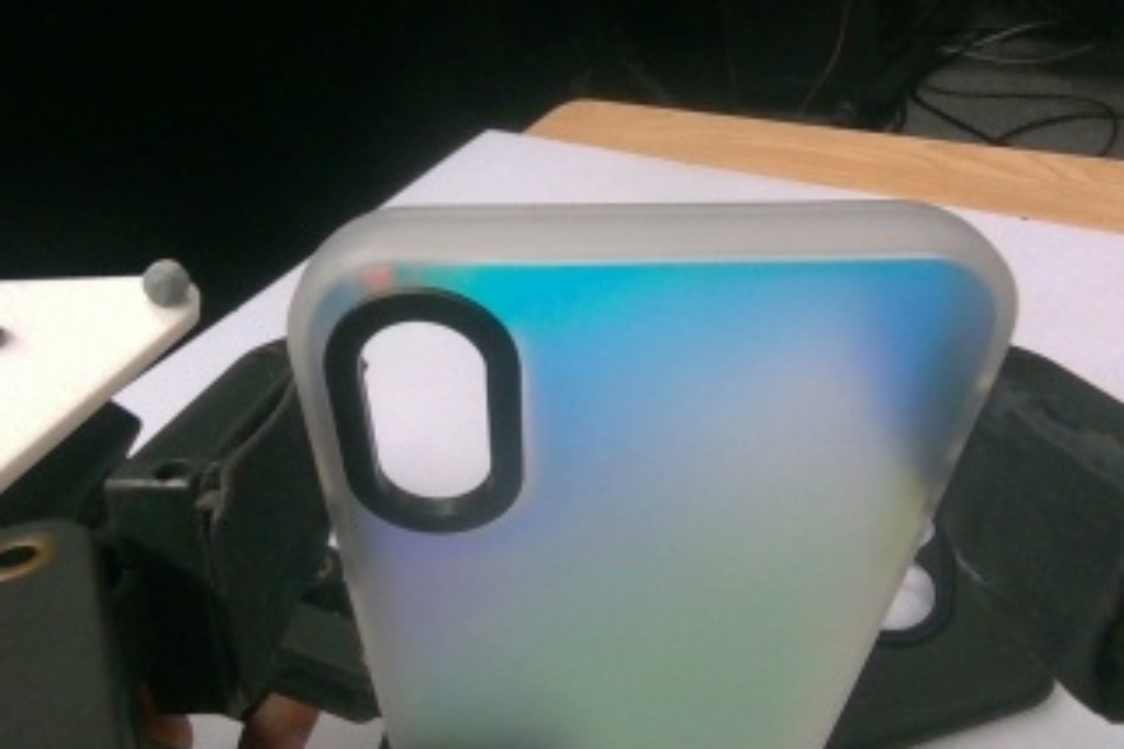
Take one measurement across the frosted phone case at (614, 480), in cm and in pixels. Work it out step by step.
True span ≈ 6.3 cm
Endpoints: (325, 483), (948, 477)
Span in the image = √((948 - 325)² + (483 - 477)²) = 623 px
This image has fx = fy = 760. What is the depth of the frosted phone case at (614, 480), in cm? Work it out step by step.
Distance = focal length · true span / span in the image = 760 · 6.3 / 623 = 7.7 cm
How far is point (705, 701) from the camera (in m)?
0.096
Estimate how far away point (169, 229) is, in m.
0.986
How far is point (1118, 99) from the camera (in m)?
1.455
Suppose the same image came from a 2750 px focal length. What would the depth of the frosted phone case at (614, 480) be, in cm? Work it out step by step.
Distance = focal length · true span / span in the image = 2750 · 6.3 / 623 = 27.8 cm
